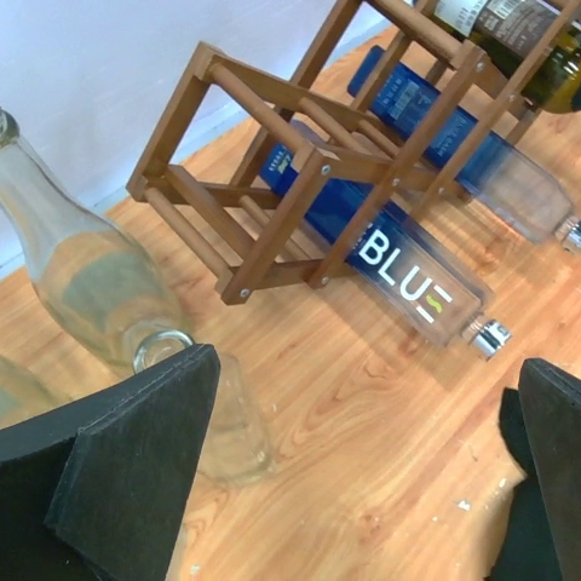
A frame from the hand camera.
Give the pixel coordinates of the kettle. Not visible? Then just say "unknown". unknown
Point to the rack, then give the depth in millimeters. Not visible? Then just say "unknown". column 283, row 224, 338 mm
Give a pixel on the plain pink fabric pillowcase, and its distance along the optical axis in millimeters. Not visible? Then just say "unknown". unknown
